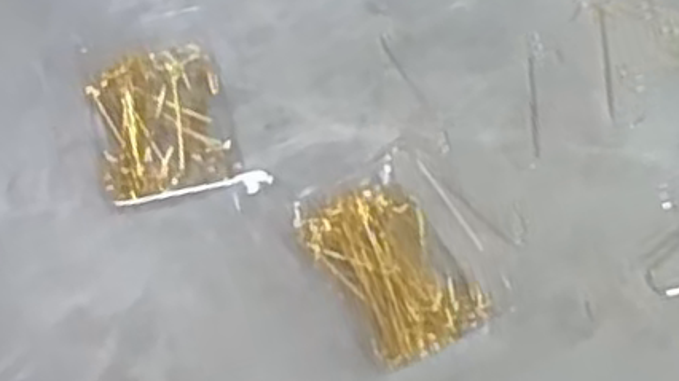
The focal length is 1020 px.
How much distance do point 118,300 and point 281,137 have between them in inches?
3.94

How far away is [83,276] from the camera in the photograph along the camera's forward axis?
400mm

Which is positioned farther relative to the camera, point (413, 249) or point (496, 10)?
point (496, 10)

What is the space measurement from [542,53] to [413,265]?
123mm

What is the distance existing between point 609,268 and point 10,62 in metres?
0.264

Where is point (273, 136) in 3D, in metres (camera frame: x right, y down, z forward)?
(-0.028, -0.023, 0.439)

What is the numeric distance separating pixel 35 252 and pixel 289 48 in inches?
5.74

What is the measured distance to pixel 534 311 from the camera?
41.7 cm

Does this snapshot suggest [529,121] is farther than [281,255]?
Yes

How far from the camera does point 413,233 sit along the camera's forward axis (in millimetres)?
413

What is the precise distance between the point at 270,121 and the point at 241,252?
0.064m

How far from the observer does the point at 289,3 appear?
469mm

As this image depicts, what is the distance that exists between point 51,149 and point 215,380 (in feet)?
0.406

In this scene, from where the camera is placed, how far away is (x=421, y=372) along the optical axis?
0.400 metres

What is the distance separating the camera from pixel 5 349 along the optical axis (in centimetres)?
38.3

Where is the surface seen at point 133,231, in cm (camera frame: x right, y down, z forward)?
(-8.4, 1.7, 41.1)

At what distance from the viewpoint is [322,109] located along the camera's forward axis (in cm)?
44.9

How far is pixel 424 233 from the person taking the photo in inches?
16.31

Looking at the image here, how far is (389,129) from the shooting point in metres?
0.447

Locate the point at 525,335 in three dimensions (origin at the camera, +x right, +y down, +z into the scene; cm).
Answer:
(7.0, 5.6, 41.3)
